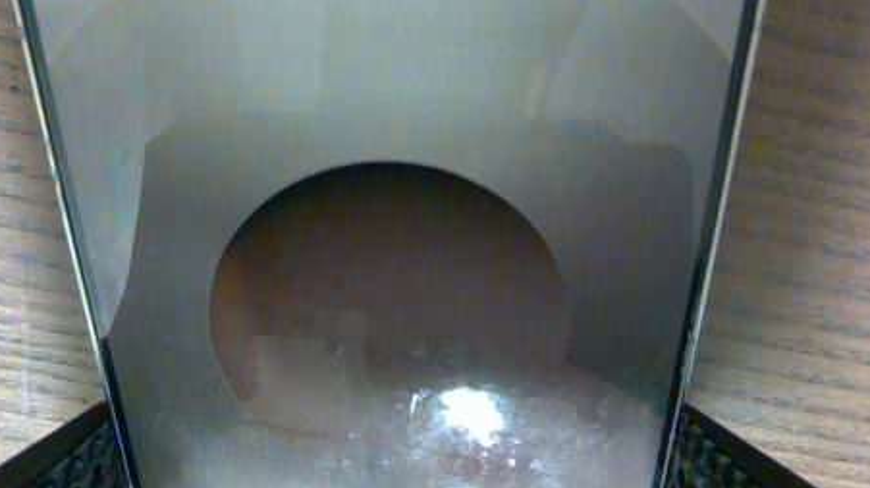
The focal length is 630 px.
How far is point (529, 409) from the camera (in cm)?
9.2
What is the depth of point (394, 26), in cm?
7.3
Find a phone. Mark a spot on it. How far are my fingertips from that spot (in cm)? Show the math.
Where the fingertips would meet: at (389, 442), depth ≈ 9.5 cm
Phone: at (388, 78), depth ≈ 7.6 cm
Forward = object depth - fingertip depth = 7.6 - 9.5 = -1.9 cm
Right of the fingertips ≈ 0.0 cm
Down from the fingertips ≈ -5.1 cm
Distance = √(forward² + right² + down²) = √((-1.9)² + 0.0² + (-5.1)²) = 5.4 cm
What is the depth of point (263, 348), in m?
0.09
